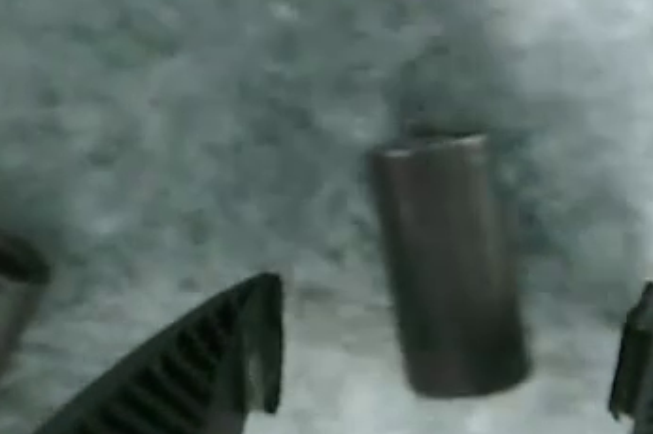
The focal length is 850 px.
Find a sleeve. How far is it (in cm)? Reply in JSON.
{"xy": [453, 265], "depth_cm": 11.8}
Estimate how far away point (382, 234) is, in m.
0.12
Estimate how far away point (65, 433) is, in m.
0.09
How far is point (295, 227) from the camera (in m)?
0.13
